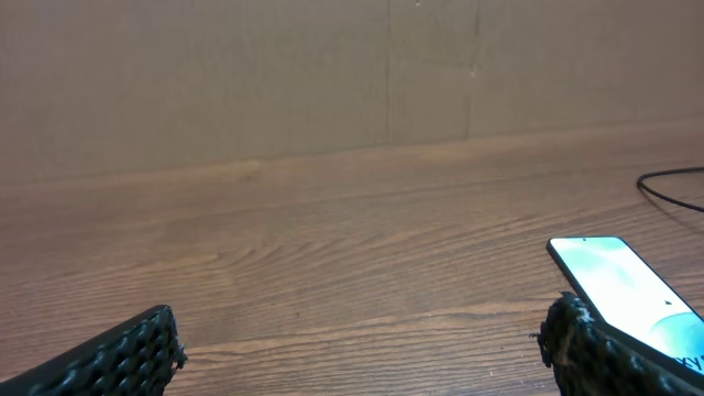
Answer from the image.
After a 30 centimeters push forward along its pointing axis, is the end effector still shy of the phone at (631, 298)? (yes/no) No.
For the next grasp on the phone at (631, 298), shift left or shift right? Right, I think.
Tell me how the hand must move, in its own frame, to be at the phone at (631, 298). The gripper should go 23.6 centimeters right, 13.5 centimeters down and 16.1 centimeters forward.
